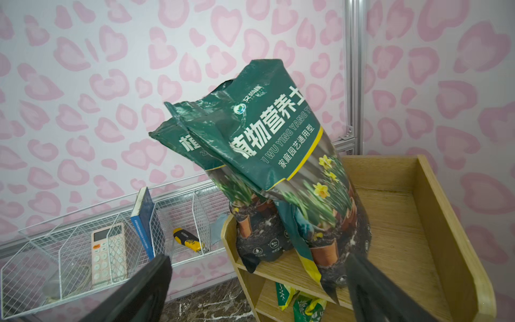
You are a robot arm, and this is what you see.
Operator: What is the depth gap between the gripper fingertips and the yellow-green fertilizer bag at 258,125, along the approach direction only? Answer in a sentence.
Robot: Only counting the approach direction, the yellow-green fertilizer bag at 258,125 is forward of the fingertip plane by 6.9 inches.
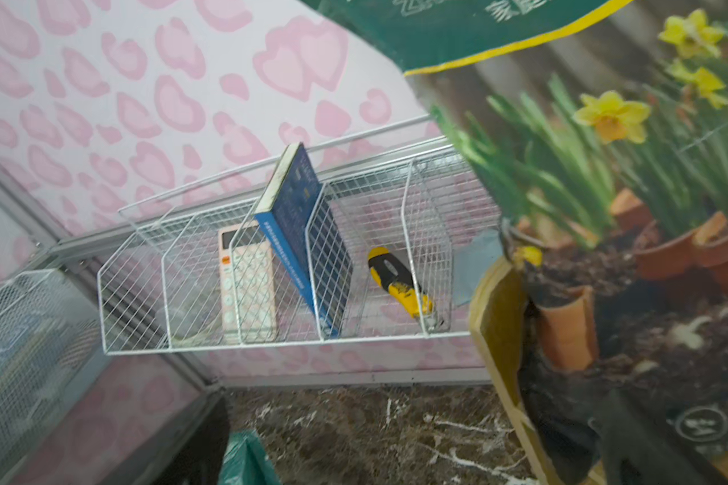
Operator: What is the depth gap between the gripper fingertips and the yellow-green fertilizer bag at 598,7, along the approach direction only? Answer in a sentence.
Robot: Only counting the approach direction, the yellow-green fertilizer bag at 598,7 is forward of the fingertip plane by 3.8 inches.
